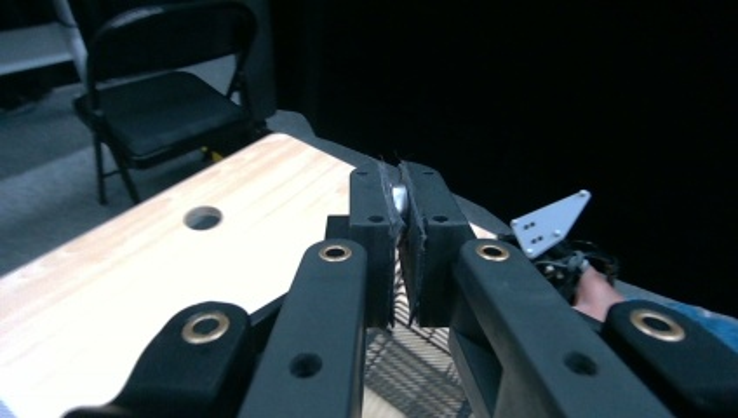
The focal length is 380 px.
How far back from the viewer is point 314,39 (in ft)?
4.57

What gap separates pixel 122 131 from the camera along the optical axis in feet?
3.43

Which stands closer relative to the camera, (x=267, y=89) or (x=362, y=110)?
(x=362, y=110)

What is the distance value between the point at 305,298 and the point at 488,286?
3.2cm

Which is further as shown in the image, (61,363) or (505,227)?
(505,227)

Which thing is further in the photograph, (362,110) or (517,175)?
(362,110)

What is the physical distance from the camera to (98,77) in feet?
2.83

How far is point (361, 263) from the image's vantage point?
0.07m

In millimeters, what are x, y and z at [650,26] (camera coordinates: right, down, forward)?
(606, -393, 808)

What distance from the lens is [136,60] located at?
91.5 centimetres

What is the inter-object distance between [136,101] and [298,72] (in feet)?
2.00

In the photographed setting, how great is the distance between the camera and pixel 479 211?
1.36 m

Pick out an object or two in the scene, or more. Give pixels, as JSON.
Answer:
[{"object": "fork", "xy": [397, 199]}]

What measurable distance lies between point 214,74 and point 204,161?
1.724 feet

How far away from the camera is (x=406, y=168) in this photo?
118 mm

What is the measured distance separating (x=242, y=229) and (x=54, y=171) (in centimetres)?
148.6

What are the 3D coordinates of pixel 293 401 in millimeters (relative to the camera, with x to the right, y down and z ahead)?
(-9, 23, 46)

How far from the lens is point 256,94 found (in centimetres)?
155.0
